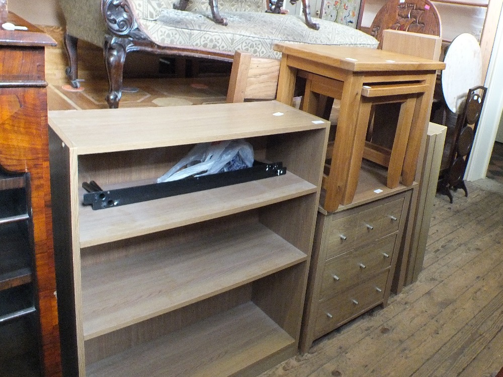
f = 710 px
dist the round table top at 460,71 to the plastic bag of hardware at 212,159 (metres): 2.1
pixel 348,121 depth estimate (metres): 2.3
camera range gap the round table top at 460,71 over the black metal bracket at 177,185 (metres): 1.7
depth order the plastic bag of hardware at 212,159 vs pixel 461,228 - farther: pixel 461,228
pixel 386,267 depth (metres): 2.9
lens-to-chest of drawers at 352,263 distance (metres): 2.7
pixel 395,174 depth (metres): 2.7
distance the black metal bracket at 177,185 to the chest of drawers at 352,263 (metres): 0.8
